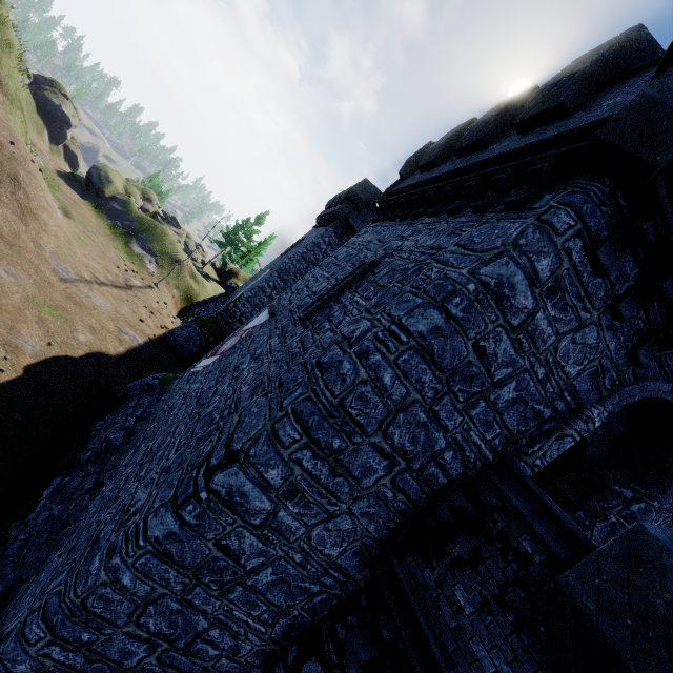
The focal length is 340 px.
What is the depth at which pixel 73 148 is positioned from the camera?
4628cm

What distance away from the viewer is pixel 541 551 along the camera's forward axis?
4.65 metres

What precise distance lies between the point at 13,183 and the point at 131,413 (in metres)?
15.1

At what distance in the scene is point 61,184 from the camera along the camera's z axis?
29281mm

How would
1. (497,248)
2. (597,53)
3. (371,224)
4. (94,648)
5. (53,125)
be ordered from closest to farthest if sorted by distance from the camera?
(497,248) < (94,648) < (597,53) < (371,224) < (53,125)

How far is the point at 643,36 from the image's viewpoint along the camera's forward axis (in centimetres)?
589

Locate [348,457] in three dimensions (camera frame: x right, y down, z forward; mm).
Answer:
(185, 1860, 5152)

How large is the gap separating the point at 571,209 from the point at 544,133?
2.52 meters

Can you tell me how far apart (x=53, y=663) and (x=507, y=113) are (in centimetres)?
1397

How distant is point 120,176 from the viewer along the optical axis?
3828cm

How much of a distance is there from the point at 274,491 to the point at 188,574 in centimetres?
194

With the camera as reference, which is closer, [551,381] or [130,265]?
[551,381]

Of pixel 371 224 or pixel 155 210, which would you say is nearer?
pixel 371 224

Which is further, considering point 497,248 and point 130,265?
point 130,265

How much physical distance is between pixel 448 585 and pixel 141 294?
26215 mm

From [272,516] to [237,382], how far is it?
3495 millimetres

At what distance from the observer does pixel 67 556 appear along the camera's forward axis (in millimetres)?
6078

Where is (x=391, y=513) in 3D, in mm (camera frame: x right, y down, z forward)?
(925, 2970, 5641)

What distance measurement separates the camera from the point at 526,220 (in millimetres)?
5008

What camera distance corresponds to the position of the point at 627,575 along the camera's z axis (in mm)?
3729

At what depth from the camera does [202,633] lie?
222 inches

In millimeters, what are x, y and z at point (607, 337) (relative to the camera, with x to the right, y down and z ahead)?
(4338, 8, 5391)

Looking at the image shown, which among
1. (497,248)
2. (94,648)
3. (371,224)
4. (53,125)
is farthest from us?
(53,125)
